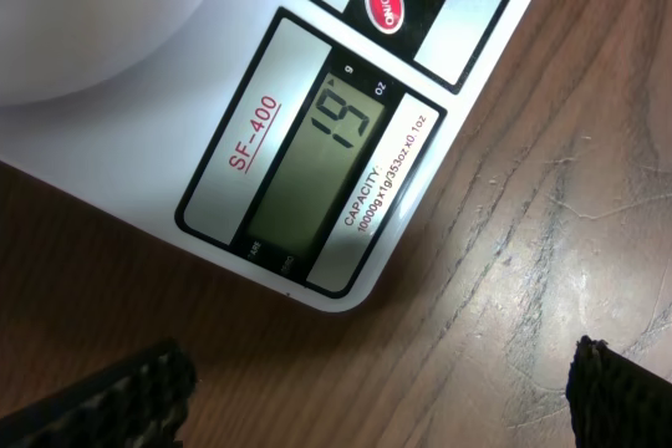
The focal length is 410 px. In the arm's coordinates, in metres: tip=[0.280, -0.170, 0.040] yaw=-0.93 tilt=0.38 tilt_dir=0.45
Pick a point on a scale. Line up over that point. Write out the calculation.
Scale: at (259, 147)
Going straight down, the gripper lands at: (371, 306)
Offset right in the image ≈ -0.034 m
Offset up in the image ≈ 0.054 m
Image right, in the arm's axes = (cos(yaw), sin(yaw)) = (cos(-0.93), sin(-0.93)) = (0.598, -0.802)
Image up, in the arm's axes = (-sin(yaw), cos(yaw)) = (0.802, 0.598)
Move = offset right * image right + offset up * image up = -0.034 * (0.598, -0.802) + 0.054 * (0.802, 0.598) = (0.023, 0.060) m
Goal = tip + move = (0.280, -0.170) + (0.023, 0.060) = (0.303, -0.110) m
Length of the move = sqrt(0.023^2 + 0.060^2) = 0.064 m
Lined up already (within 0.02 m)? 0.064 >= 0.02, so no
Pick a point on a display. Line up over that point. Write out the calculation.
Display: at (334, 135)
Going straight down, the gripper lands at: (371, 306)
Offset right in the image ≈ -0.013 m
Offset up in the image ≈ 0.058 m
Image right, in the arm's axes = (cos(yaw), sin(yaw)) = (cos(-0.93), sin(-0.93)) = (0.598, -0.802)
Image up, in the arm's axes = (-sin(yaw), cos(yaw)) = (0.802, 0.598)
Move = offset right * image right + offset up * image up = -0.013 * (0.598, -0.802) + 0.058 * (0.802, 0.598) = (0.039, 0.045) m
Goal = tip + move = (0.280, -0.170) + (0.039, 0.045) = (0.319, -0.125) m
Length of the move = sqrt(0.039^2 + 0.045^2) = 0.060 m
Lined up already (within 0.02 m)? 0.060 >= 0.02, so no
